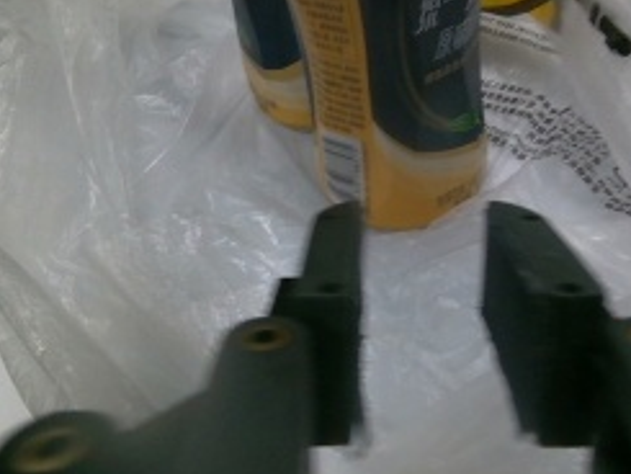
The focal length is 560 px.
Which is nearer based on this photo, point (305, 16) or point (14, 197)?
point (305, 16)

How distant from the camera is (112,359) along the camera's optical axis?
0.18 meters

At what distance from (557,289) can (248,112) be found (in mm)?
192

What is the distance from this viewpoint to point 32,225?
0.733 feet

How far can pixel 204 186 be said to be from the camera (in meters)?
0.23

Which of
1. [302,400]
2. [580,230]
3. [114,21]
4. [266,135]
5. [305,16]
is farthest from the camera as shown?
[114,21]

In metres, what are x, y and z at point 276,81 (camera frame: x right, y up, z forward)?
(-0.014, 0.058, 0.208)

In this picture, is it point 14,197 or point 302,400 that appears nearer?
point 302,400

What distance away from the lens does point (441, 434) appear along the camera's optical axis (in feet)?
0.50

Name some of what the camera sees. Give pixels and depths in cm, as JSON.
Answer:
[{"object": "dark-labelled bottle", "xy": [397, 47], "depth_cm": 13.3}]

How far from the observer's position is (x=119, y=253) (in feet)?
0.68

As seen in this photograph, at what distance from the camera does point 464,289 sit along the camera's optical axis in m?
0.17

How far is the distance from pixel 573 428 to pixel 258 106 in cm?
18.9

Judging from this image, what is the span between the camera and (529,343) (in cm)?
7.5

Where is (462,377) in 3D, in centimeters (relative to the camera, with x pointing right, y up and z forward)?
(4.2, -4.0, 15.9)

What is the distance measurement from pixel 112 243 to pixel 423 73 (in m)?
0.13

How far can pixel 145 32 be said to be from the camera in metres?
0.29

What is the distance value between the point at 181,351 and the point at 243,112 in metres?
0.11
